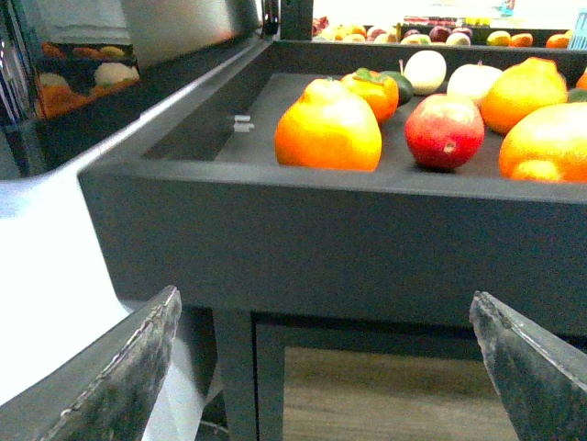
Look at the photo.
left or right the red fruit located at x=445, y=129:
right
axial distance tip to the red fruit located at x=445, y=129:
256 mm
